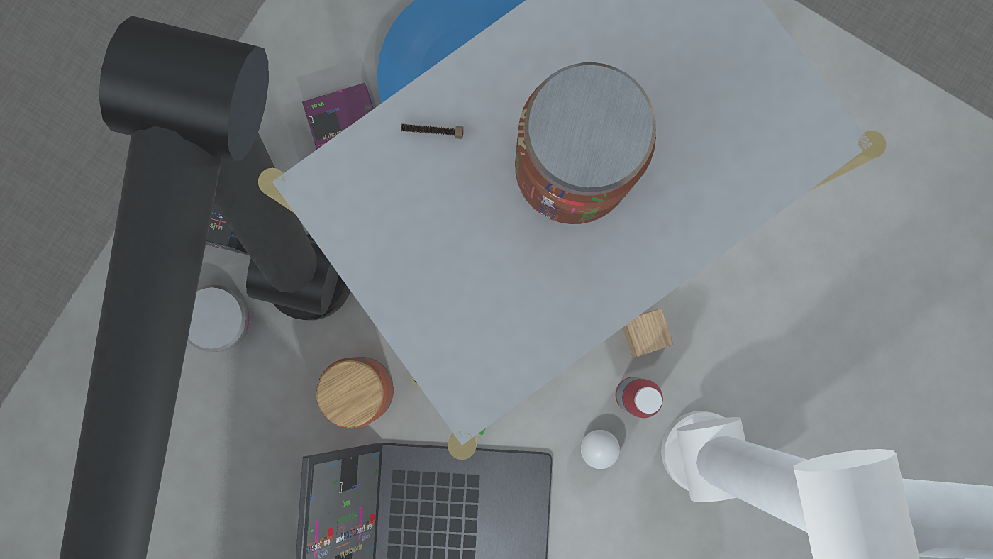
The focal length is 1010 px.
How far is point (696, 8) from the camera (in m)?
0.616
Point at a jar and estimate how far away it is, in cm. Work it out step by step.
Location: (584, 142)
Edges: (529, 97), (633, 185)
Apparent size = √((633 - 529)² + (185 - 97)²) = 136 px
Real size ≈ 6.7 cm
Depth = focal length × real size / apparent size = 1010 × 6.7 / 136 = 49.8 cm
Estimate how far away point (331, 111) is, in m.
1.305
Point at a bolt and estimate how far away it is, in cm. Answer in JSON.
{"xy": [434, 130], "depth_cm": 60.5}
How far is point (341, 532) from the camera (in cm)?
118.4
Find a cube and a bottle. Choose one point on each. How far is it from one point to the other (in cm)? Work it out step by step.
Cube: pixel (647, 333), depth ≈ 126.4 cm
Bottle: pixel (639, 396), depth ≈ 117.1 cm
Gap in the image plane ≈ 7.2 cm
Depth gap = 126.4 - 117.1 = 9.3 cm
Straight-line distance = √(gap in the image plane² + depth gap²) = √(7.2² + 9.3²) = 11.8 cm
